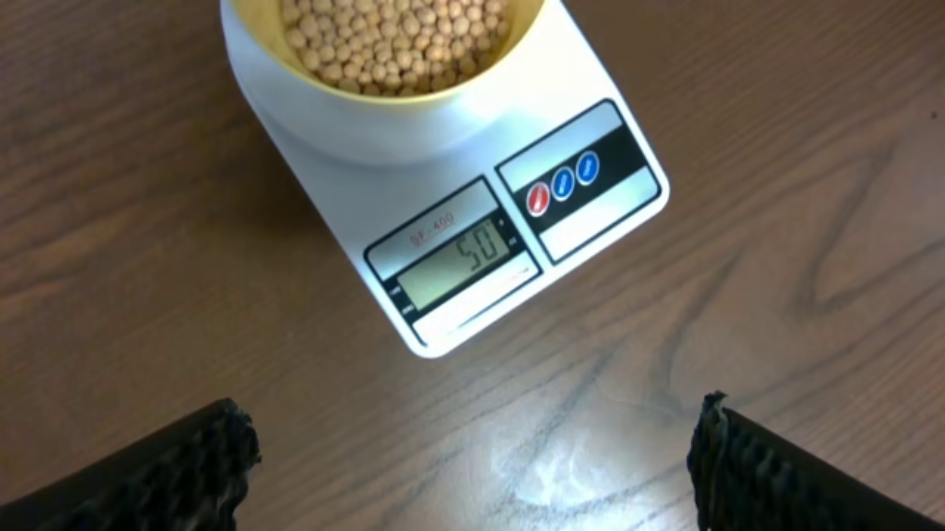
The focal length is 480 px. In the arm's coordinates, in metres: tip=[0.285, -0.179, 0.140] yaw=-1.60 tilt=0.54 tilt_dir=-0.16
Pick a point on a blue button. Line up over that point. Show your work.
Blue button: at (588, 162)
Going straight down, the gripper lands at: (451, 355)
Error right in the picture ≈ 0.064 m
Error up in the picture ≈ 0.094 m
Picture right, in the arm's axes = (cos(yaw), sin(yaw)) = (cos(-1.60), sin(-1.60)) = (-0.029, -1.000)
Picture up, in the arm's axes = (-sin(yaw), cos(yaw)) = (1.000, -0.029)
Move = error right × picture right + error up × picture up = 0.064 × (-0.029, -1.000) + 0.094 × (1.000, -0.029) = (0.092, -0.067) m
Target = tip + move = (0.285, -0.179) + (0.092, -0.067) = (0.377, -0.246) m
Length of the move = √(0.092² + (-0.067)²) = 0.114 m
Lined up before moving (within 0.02 m)? 0.114 ≥ 0.02, so no
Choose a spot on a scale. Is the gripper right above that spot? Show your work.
Scale: at (464, 226)
Going straight down, the gripper lands at: (451, 355)
Error right in the picture ≈ 0.005 m
Error up in the picture ≈ 0.062 m
Picture right, in the arm's axes = (cos(yaw), sin(yaw)) = (cos(-1.60), sin(-1.60)) = (-0.029, -1.000)
Picture up, in the arm's axes = (-sin(yaw), cos(yaw)) = (1.000, -0.029)
Move = error right × picture right + error up × picture up = 0.005 × (-0.029, -1.000) + 0.062 × (1.000, -0.029) = (0.062, -0.007) m
Target = tip + move = (0.285, -0.179) + (0.062, -0.007) = (0.347, -0.186) m
Length of the move = √(0.062² + (-0.007)²) = 0.062 m
Lined up (within 0.02 m)? 0.062 ≥ 0.02, so no
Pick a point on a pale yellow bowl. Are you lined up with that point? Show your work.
Pale yellow bowl: at (267, 22)
Going straight down, the gripper lands at: (451, 355)
Error right in the picture ≈ -0.071 m
Error up in the picture ≈ 0.128 m
Picture right, in the arm's axes = (cos(yaw), sin(yaw)) = (cos(-1.60), sin(-1.60)) = (-0.029, -1.000)
Picture up, in the arm's axes = (-sin(yaw), cos(yaw)) = (1.000, -0.029)
Move = error right × picture right + error up × picture up = -0.071 × (-0.029, -1.000) + 0.128 × (1.000, -0.029) = (0.130, 0.067) m
Target = tip + move = (0.285, -0.179) + (0.130, 0.067) = (0.415, -0.112) m
Length of the move = √(0.130² + 0.067²) = 0.146 m
Lined up (within 0.02 m)? 0.146 ≥ 0.02, so no
